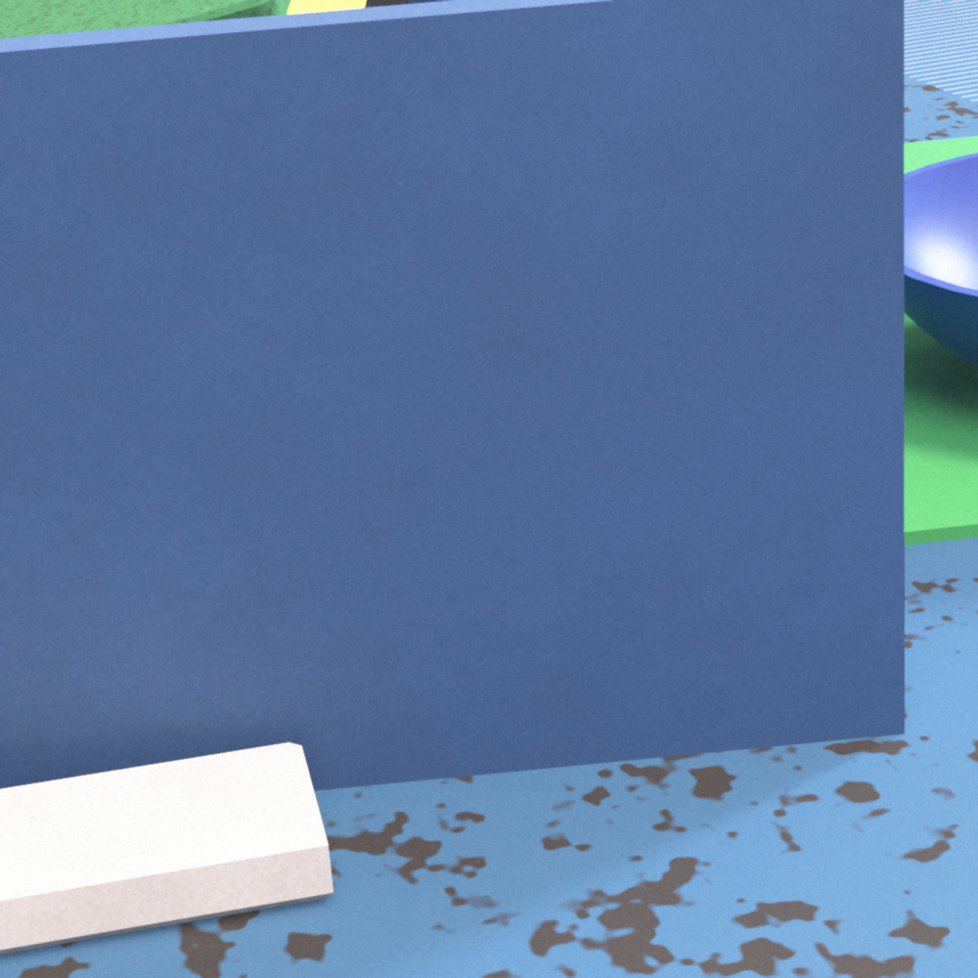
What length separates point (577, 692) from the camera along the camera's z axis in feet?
1.179

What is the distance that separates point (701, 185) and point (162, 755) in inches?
4.77

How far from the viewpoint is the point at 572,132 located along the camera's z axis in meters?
0.325

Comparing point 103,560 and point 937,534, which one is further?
point 937,534

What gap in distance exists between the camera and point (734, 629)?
14.05 inches

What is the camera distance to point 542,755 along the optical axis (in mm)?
363

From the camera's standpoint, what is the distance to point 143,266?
328 millimetres

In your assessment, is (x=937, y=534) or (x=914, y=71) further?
(x=914, y=71)

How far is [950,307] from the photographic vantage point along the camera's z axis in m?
0.458

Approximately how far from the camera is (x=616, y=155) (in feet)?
1.071

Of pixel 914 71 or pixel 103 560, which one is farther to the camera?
pixel 914 71

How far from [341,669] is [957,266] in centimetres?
23.0

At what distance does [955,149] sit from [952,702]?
0.330m

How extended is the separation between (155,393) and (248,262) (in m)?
0.024

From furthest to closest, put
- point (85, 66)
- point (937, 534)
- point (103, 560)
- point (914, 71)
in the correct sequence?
point (914, 71)
point (937, 534)
point (103, 560)
point (85, 66)

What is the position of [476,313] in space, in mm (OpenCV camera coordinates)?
(-2, -25, 334)

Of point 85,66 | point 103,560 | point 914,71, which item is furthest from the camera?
point 914,71

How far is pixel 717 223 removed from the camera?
0.331m

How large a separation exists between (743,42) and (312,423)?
8.3cm

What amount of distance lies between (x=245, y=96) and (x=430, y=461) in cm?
6.1

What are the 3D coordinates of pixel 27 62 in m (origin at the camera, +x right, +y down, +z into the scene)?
(-0.063, -0.059, 0.316)

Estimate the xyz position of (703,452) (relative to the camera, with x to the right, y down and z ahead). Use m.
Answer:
(0.032, -0.005, 0.345)

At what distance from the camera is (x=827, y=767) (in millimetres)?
358
